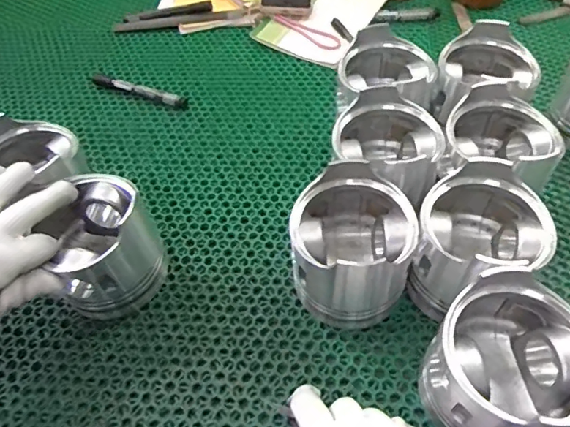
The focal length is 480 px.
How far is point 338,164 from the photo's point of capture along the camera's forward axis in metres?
0.406

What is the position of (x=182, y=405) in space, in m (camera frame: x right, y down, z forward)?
(-0.085, 0.160, 0.404)

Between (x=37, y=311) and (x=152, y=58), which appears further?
(x=152, y=58)

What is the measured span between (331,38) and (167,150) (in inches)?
11.29

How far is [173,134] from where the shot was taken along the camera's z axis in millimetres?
598

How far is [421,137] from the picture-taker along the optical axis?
45.8 centimetres

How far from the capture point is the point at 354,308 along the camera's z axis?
0.413m

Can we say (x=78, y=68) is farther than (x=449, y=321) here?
Yes

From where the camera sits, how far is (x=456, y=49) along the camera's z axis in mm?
532

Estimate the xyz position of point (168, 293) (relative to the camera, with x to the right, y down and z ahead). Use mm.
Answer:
(-112, 77, 465)

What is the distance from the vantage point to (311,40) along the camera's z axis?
679mm

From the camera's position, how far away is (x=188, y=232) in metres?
0.509

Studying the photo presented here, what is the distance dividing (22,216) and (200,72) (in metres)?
0.364

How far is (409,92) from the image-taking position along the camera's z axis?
0.489 metres

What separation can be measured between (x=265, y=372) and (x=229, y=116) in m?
0.330

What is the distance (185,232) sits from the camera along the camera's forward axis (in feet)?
1.666

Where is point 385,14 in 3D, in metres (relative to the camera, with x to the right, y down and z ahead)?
(0.148, -0.293, 0.710)

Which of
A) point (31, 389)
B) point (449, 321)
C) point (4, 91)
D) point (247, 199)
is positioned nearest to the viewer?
point (449, 321)

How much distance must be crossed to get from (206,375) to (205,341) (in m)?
0.031

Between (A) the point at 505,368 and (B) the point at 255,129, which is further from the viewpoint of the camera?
(B) the point at 255,129

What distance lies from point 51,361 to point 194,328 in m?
0.127

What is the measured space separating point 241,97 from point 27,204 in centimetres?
32.5

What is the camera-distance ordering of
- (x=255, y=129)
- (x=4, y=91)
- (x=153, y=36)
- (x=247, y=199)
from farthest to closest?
(x=153, y=36) > (x=4, y=91) > (x=255, y=129) > (x=247, y=199)
